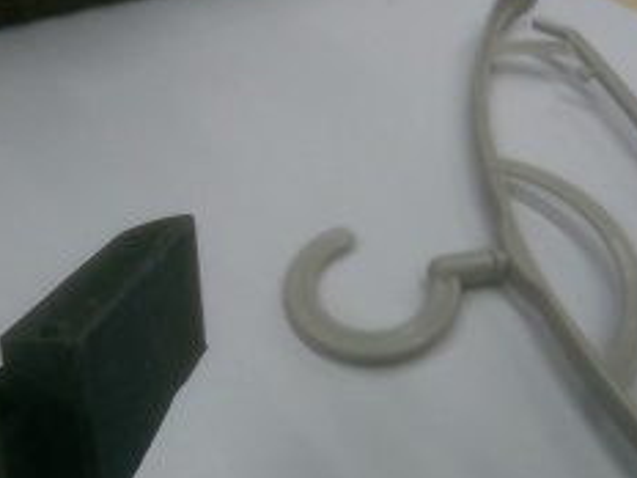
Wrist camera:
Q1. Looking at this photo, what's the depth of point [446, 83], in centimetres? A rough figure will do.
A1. 33 centimetres

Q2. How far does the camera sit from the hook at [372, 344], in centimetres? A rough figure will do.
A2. 20 centimetres

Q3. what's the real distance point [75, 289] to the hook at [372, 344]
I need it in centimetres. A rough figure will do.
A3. 14 centimetres

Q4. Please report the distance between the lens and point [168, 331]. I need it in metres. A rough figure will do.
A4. 0.09 metres

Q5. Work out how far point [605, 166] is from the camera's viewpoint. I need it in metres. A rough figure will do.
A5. 0.28 metres

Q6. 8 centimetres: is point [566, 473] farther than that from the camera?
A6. yes

